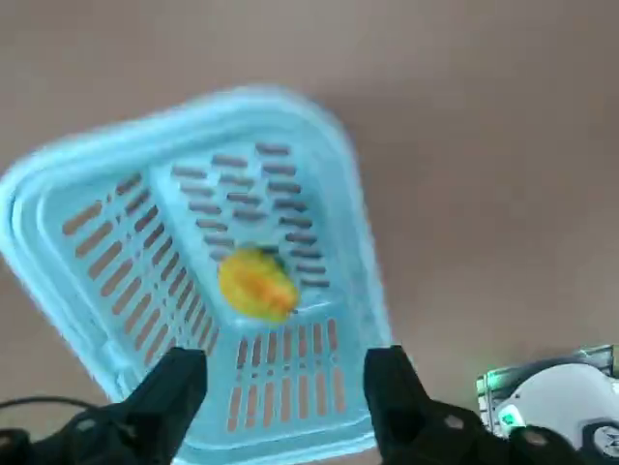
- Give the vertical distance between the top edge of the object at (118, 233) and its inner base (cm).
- about 17.9 cm
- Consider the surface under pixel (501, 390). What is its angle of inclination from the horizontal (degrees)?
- about 4 deg
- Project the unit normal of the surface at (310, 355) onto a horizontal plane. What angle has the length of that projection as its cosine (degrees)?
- about 5 deg
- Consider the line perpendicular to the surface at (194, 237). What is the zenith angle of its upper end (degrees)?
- about 11 deg
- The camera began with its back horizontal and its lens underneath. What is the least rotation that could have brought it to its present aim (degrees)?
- about 27 deg
